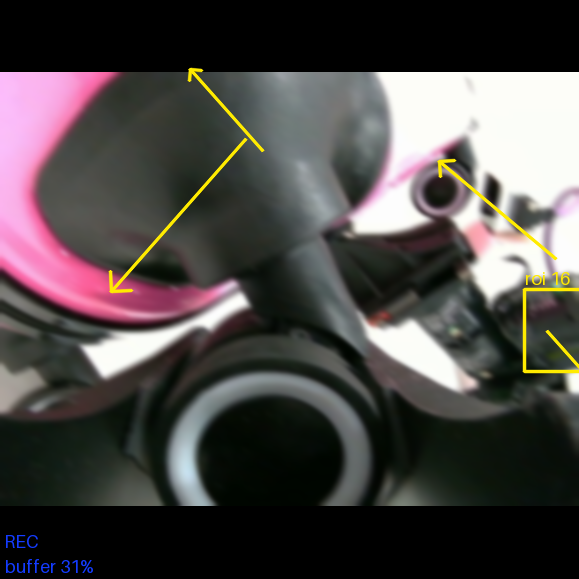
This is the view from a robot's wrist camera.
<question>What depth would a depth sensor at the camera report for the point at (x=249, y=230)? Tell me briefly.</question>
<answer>10.0 cm, roughly.</answer>
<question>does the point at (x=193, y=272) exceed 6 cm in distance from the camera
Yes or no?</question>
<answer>Yes.</answer>
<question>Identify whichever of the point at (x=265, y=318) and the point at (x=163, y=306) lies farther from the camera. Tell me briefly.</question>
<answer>The point at (x=163, y=306).</answer>
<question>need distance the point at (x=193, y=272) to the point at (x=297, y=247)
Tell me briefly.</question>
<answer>About 3.4 cm, straight-line.</answer>
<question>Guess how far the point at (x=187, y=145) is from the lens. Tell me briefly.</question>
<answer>I'd say 9.6 cm.</answer>
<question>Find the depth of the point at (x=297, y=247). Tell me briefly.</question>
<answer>10.1 cm or so.</answer>
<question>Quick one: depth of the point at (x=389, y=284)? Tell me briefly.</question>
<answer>Estimated at 30.3 cm.</answer>
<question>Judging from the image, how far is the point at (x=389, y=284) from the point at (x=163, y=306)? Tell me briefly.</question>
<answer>20.5 cm or so.</answer>
